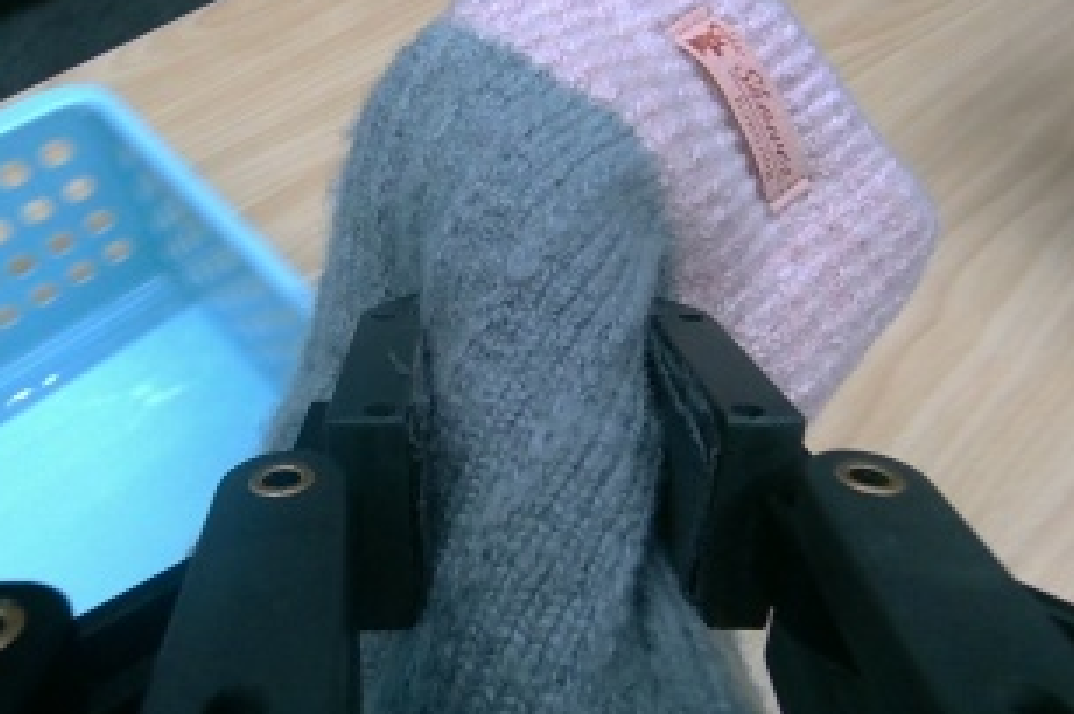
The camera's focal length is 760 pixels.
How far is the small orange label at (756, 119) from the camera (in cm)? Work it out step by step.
Real span ≈ 2.9 cm
Edges: (695, 11), (799, 193)
Span in pixels = sqrt((799 - 695)^2 + (193 - 11)^2) = 210 px
Depth = focal length * real span / span in pixels = 760 * 2.9 / 210 = 10.5 cm
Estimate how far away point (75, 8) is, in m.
1.411
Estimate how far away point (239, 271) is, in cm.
21.9
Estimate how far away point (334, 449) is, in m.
0.073
